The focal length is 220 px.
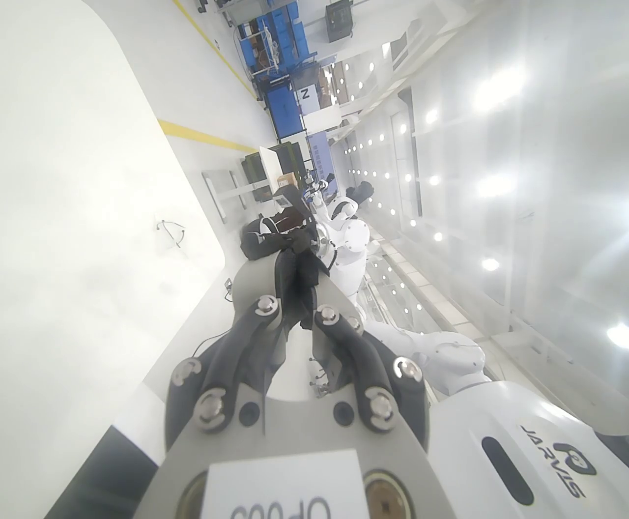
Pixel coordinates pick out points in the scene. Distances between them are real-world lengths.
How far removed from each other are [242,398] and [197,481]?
0.019 meters

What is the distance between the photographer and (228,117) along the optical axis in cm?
323.3

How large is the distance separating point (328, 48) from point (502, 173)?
477.1 cm

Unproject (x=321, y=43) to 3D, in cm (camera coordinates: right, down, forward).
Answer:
(44.3, -508.1, 520.2)

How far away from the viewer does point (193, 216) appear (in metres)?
0.579

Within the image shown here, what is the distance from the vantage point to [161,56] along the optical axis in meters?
1.934

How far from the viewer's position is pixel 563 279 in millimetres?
3656

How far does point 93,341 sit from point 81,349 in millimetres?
16

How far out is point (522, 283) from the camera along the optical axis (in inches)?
168.74

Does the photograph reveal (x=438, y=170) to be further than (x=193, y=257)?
Yes

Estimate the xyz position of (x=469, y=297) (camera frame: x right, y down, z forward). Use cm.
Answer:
(419.2, 100.1, 551.7)

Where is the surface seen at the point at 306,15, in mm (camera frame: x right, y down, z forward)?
(100, -5438, 4933)

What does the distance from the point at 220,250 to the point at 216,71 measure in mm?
3938

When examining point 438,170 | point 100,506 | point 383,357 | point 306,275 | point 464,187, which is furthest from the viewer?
point 438,170

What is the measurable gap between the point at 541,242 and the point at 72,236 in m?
5.708

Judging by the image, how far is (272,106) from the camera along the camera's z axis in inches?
239.16

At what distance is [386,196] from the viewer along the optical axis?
7167 mm

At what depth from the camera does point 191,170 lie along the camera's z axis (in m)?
1.917

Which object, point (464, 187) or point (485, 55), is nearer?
point (485, 55)

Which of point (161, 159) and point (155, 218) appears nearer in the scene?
point (155, 218)

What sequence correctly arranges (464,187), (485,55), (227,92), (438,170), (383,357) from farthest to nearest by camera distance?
1. (438,170)
2. (464,187)
3. (485,55)
4. (227,92)
5. (383,357)

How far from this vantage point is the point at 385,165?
22.696 ft

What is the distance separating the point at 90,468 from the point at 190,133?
232.2cm
